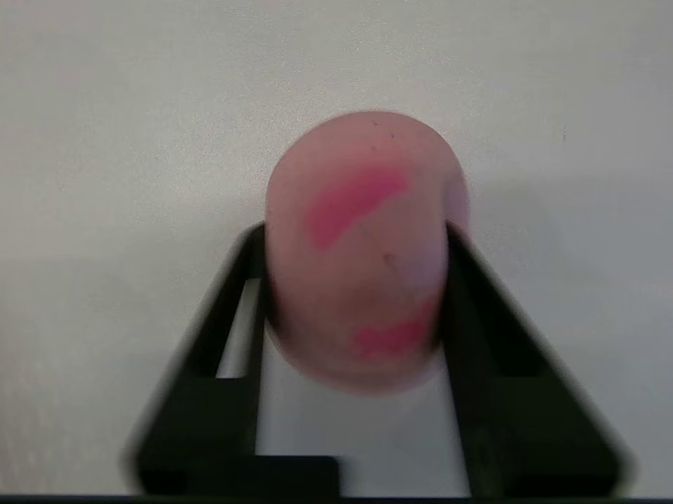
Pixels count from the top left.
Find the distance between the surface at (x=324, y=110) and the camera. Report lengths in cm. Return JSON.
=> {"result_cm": 14.6}
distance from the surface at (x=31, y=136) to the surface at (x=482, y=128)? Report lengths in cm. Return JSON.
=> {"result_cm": 14.8}
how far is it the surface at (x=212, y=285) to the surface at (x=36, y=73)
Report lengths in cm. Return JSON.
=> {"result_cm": 9.0}
